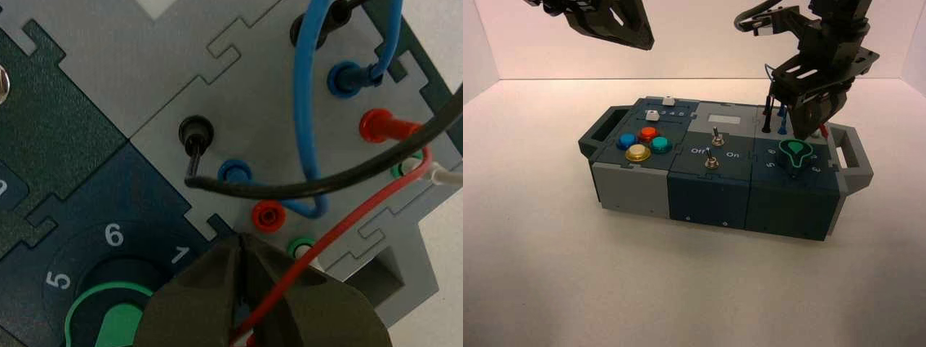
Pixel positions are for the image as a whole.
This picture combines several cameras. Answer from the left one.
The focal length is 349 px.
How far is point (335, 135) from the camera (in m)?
0.139
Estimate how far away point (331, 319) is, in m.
0.072
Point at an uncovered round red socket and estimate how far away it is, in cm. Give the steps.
Pixel: (268, 215)
Endpoints: (251, 217), (286, 217)
Apparent size = 286 - 251 = 35 px
True size ≈ 1.4 cm
Distance from the camera = focal length * true size / apparent size = 349 * 1.4 / 35 = 14.0 cm
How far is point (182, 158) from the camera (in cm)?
13.8
